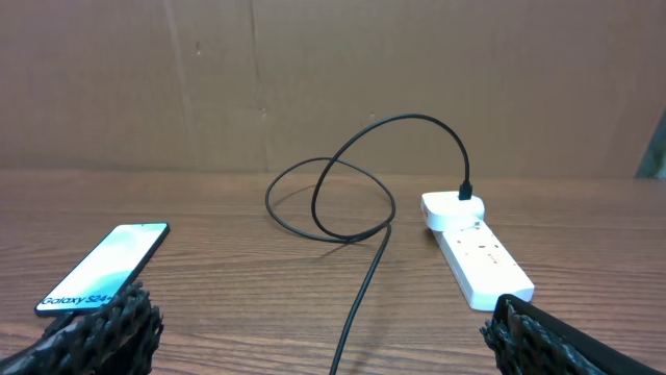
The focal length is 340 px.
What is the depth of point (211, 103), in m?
0.61
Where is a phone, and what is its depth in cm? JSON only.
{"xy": [109, 267], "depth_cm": 38.8}
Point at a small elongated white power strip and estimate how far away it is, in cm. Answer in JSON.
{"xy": [489, 274], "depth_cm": 33.8}
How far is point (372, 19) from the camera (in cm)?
52.3
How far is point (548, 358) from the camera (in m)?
0.07
